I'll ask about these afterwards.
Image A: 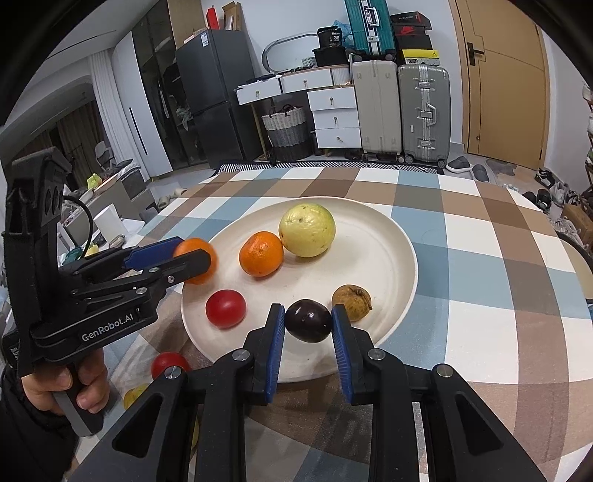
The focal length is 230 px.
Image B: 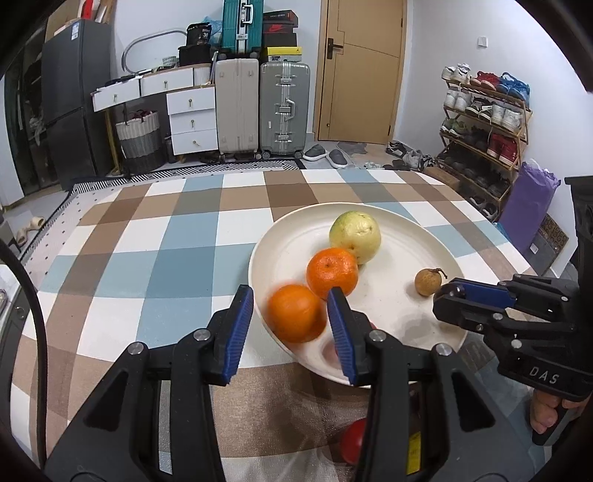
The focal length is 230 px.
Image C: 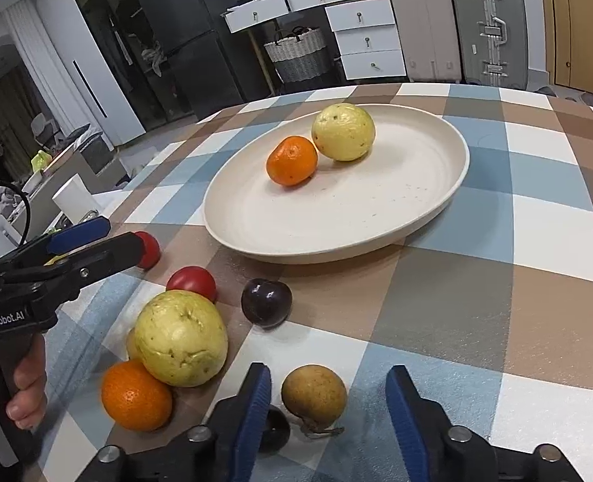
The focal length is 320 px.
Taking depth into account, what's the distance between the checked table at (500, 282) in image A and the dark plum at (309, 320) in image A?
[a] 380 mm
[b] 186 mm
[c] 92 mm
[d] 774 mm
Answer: [b] 186 mm
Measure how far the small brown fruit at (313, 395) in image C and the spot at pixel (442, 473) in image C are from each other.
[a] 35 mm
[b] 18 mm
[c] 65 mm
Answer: [c] 65 mm
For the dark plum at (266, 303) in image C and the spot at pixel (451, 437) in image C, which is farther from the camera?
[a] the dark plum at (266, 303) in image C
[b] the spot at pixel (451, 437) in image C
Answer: [a] the dark plum at (266, 303) in image C
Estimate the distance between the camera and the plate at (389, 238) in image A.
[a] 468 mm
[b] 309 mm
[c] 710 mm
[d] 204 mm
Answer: [d] 204 mm
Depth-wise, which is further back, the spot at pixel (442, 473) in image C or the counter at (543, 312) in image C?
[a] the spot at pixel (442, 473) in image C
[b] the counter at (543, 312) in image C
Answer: [b] the counter at (543, 312) in image C
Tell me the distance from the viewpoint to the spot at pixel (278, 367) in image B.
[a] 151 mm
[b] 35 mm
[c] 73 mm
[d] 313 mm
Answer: [a] 151 mm
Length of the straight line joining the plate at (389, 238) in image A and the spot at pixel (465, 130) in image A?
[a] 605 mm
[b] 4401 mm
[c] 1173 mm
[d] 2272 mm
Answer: [d] 2272 mm
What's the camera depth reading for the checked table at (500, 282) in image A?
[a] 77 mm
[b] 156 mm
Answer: [b] 156 mm
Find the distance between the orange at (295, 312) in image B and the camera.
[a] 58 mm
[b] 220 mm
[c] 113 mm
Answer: [c] 113 mm
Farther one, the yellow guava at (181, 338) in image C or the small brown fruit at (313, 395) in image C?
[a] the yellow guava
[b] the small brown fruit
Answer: [a] the yellow guava
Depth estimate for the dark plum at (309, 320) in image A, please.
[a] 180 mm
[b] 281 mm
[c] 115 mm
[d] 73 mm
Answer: [c] 115 mm
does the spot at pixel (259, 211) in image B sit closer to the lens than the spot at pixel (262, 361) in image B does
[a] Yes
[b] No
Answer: [b] No
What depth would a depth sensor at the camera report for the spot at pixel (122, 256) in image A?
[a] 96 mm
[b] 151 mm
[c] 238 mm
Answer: [b] 151 mm
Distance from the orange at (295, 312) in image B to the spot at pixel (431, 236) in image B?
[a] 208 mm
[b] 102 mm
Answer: [a] 208 mm
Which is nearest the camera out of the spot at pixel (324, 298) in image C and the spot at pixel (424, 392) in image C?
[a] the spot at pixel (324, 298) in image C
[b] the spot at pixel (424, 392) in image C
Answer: [b] the spot at pixel (424, 392) in image C
